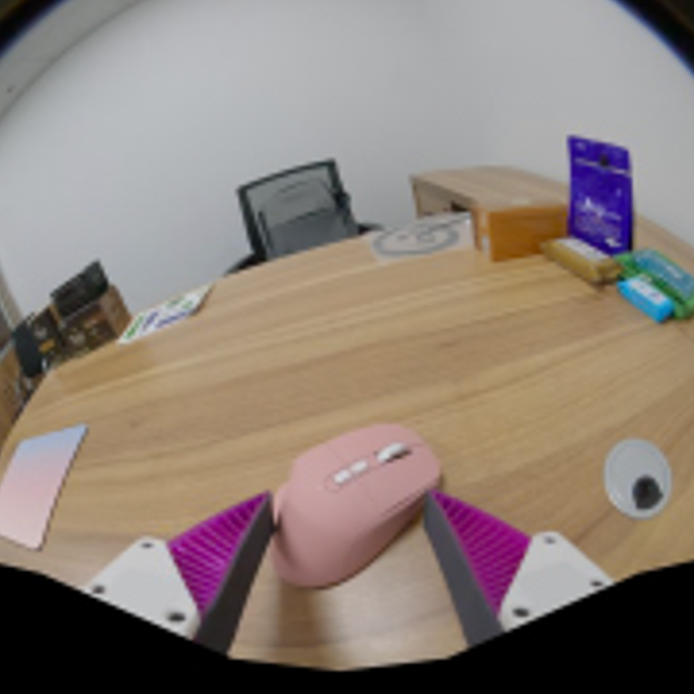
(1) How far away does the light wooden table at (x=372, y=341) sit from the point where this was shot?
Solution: 35.3 cm.
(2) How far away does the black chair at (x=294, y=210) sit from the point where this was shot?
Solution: 116.7 cm.
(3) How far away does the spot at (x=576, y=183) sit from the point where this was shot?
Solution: 37.9 cm.
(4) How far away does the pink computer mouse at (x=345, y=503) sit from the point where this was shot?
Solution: 16.9 cm.
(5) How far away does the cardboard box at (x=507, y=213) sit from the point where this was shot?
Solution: 41.1 cm.
